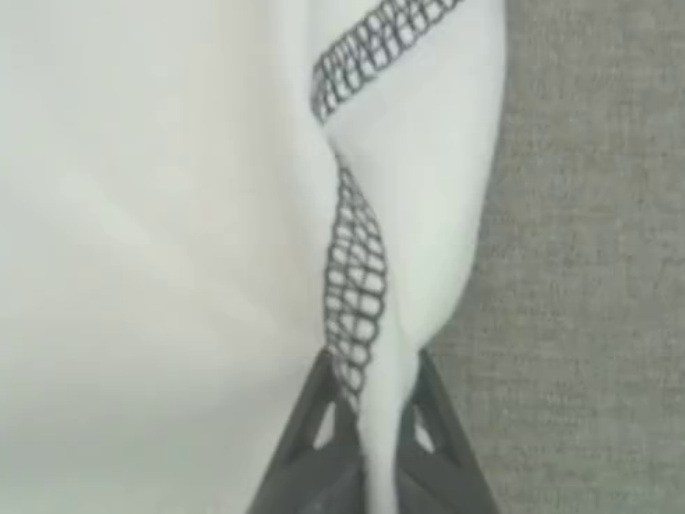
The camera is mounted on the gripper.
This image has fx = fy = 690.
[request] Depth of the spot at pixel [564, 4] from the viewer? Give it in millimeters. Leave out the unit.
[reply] 147
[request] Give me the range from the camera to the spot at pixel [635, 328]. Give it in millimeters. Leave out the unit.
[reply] 128
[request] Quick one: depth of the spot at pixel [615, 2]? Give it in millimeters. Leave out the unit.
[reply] 146
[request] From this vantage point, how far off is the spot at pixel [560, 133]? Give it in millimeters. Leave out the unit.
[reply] 139
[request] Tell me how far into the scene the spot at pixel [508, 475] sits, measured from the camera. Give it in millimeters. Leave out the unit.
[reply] 125
